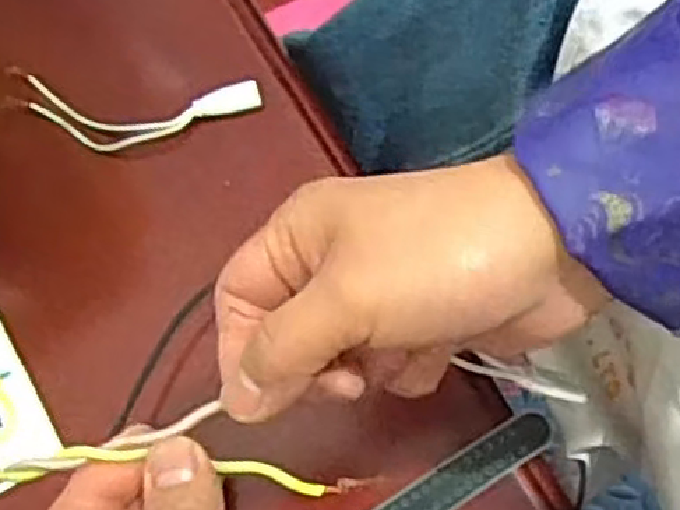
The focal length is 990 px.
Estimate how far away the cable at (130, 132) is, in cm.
48.9
